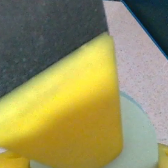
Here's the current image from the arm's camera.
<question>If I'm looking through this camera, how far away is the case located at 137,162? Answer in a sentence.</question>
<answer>Its depth is about 0.078m.</answer>
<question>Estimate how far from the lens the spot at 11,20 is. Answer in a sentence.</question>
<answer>The spot at 11,20 sits about 0.046m away.</answer>
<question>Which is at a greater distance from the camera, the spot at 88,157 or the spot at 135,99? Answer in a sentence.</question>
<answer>I'd go with the spot at 135,99.</answer>
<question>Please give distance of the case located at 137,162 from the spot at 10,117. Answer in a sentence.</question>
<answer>The distance is about 0.046m.</answer>
